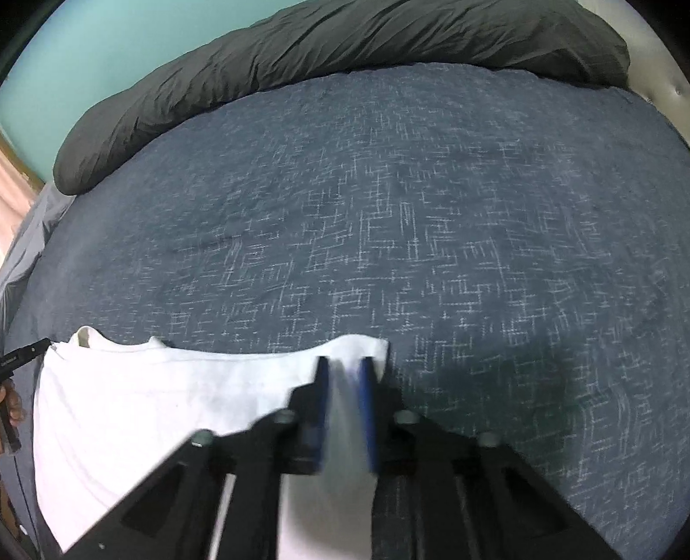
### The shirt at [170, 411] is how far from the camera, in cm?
12.7

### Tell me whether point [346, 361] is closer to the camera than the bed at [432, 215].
Yes.

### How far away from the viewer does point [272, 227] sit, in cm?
20.2

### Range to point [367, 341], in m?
0.134

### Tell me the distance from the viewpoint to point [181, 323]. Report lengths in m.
0.174

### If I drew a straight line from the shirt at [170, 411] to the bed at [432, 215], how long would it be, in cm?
21.6

